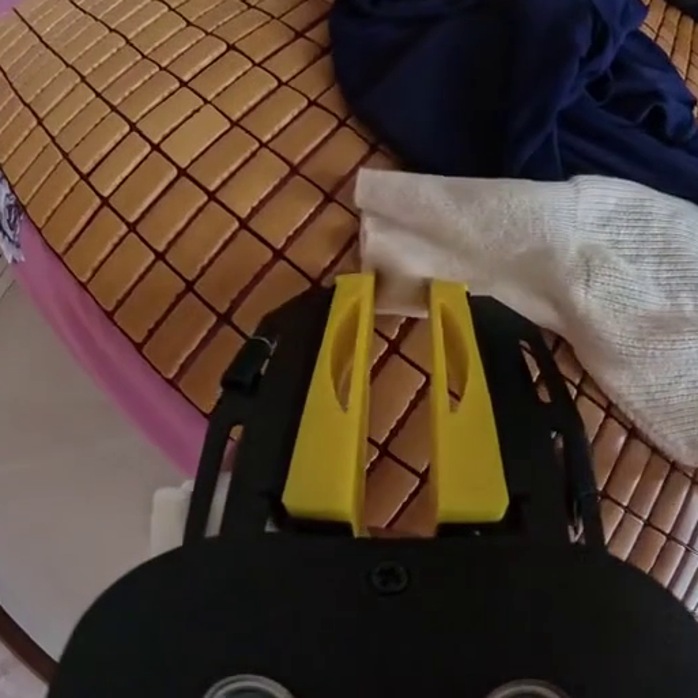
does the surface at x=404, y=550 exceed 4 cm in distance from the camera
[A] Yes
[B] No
[A]
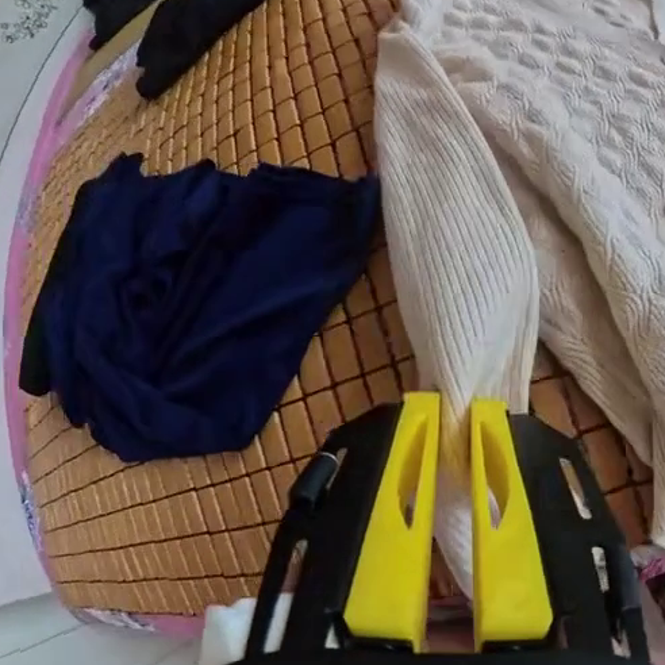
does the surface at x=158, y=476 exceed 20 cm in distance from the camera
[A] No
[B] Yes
[B]
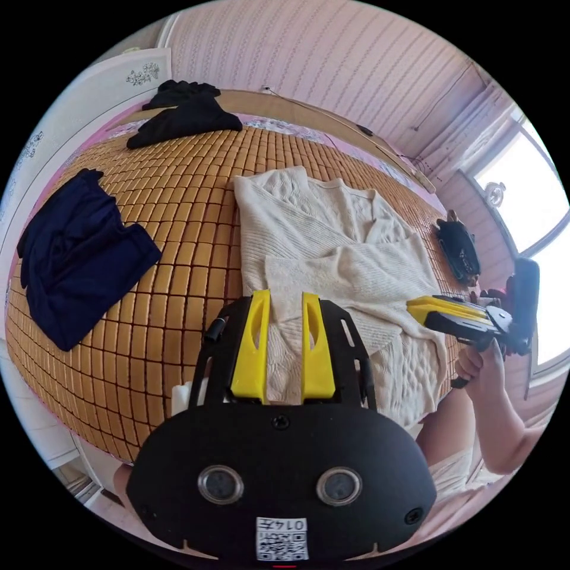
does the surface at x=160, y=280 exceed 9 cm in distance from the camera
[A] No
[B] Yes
[B]
